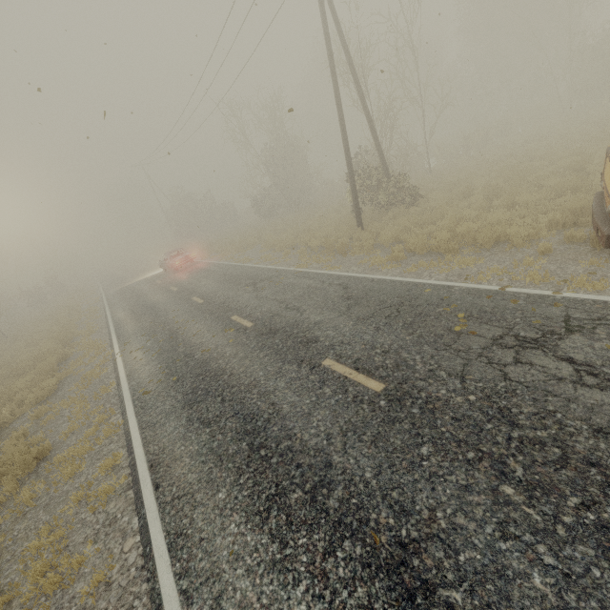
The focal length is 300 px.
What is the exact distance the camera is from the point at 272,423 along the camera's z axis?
16.6ft

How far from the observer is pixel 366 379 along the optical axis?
515 centimetres

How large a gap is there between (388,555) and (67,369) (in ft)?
46.0

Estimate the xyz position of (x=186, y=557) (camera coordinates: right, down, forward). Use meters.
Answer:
(-1.44, 3.06, 3.70)

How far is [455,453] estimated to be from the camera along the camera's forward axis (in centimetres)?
354

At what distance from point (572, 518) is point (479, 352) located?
8.08 ft

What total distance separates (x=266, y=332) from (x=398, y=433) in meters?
4.80

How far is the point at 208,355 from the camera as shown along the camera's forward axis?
324 inches

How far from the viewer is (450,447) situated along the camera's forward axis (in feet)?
11.9

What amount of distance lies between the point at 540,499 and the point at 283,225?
24.0 meters

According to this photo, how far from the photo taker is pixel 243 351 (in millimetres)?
7684

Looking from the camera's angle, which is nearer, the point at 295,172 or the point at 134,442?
the point at 134,442

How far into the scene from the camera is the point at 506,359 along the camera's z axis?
4.50 metres

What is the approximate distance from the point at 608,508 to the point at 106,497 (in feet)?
22.2

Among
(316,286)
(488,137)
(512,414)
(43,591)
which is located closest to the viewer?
(512,414)

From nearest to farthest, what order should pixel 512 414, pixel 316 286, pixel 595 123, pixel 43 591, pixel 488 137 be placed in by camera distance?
pixel 512 414 → pixel 43 591 → pixel 316 286 → pixel 595 123 → pixel 488 137

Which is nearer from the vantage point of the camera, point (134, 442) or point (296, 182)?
point (134, 442)

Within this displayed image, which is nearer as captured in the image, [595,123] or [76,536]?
[76,536]

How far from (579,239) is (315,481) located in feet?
26.4

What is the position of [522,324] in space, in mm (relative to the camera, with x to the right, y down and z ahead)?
(3632, 326, 5086)

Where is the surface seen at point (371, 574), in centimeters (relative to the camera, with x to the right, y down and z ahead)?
(62, 252, 286)

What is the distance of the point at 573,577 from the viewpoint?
7.79ft

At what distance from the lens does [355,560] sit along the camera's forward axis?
300 cm
